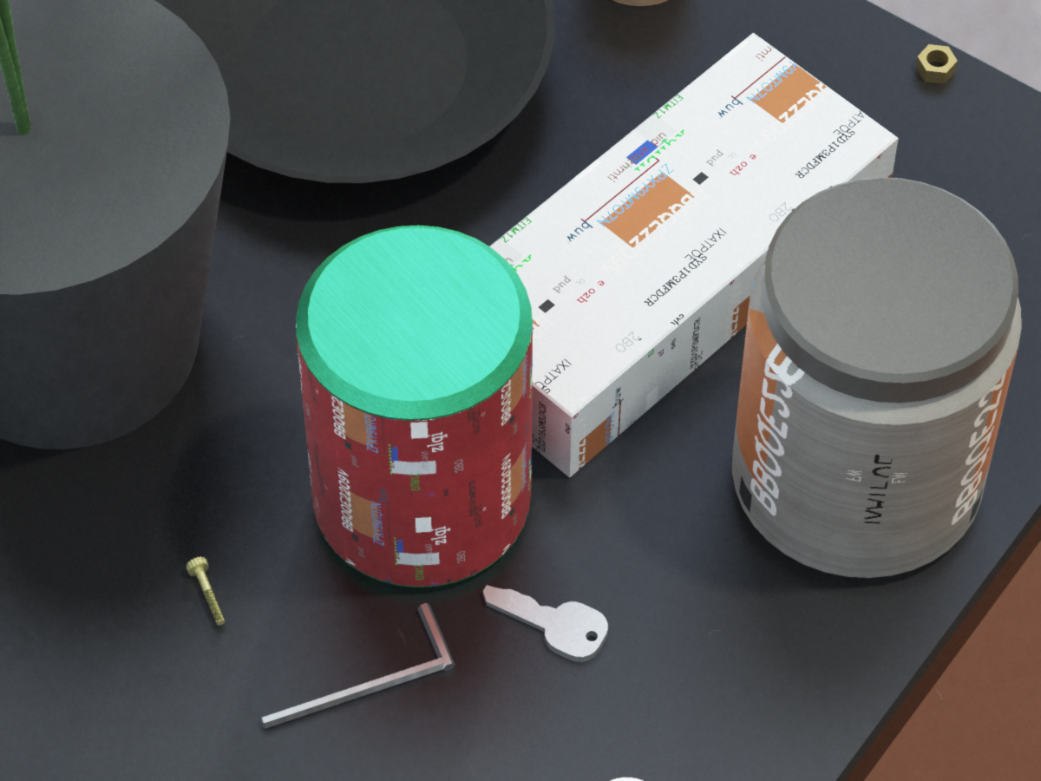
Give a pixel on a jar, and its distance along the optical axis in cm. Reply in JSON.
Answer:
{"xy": [874, 376], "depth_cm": 94.4}

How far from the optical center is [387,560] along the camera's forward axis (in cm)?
102.2

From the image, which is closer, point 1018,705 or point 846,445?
point 846,445

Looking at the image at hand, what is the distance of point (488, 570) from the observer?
1.042m

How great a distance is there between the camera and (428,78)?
3.793 feet

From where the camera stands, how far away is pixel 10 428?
3.469 feet

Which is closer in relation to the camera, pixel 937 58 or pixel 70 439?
pixel 70 439

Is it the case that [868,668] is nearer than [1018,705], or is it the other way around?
[868,668]

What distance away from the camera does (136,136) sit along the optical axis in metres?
0.994

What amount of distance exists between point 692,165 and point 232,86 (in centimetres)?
18.1

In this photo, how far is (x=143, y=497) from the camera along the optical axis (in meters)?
1.058

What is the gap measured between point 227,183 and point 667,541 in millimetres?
218

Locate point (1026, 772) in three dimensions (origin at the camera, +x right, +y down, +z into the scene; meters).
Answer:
(0.296, 0.224, 1.817)

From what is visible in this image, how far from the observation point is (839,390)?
37.60 inches

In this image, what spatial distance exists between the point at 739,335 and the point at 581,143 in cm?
10.2

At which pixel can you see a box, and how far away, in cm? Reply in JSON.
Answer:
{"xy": [673, 239], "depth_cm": 107.1}

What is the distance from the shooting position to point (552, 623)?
1027 millimetres

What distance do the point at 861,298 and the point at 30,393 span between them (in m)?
0.277

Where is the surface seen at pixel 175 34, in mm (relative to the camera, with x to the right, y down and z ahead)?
(-113, -117, 1018)
